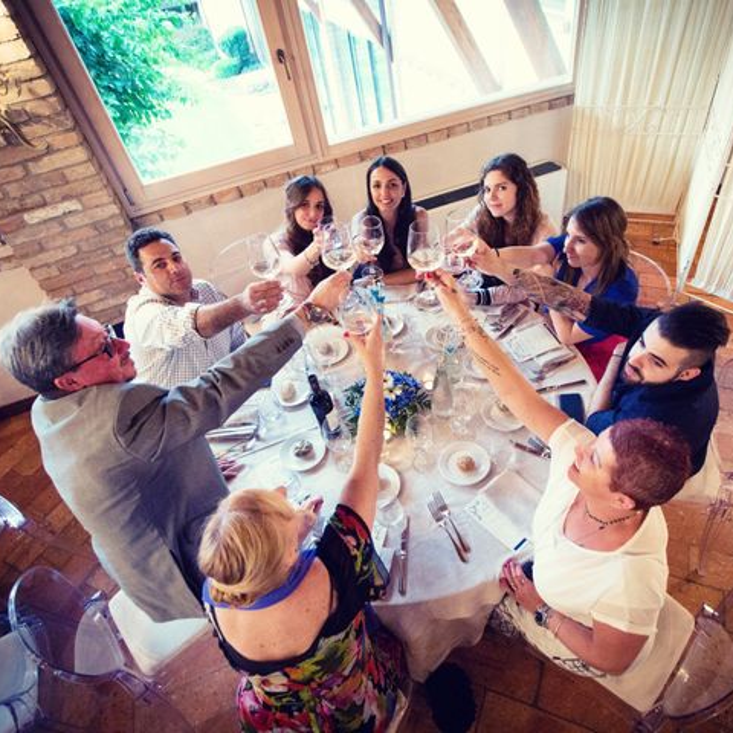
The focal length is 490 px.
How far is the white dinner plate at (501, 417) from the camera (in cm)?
183.8
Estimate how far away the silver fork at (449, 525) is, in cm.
155.7
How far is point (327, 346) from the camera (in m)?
2.236
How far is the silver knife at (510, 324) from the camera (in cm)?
231.2
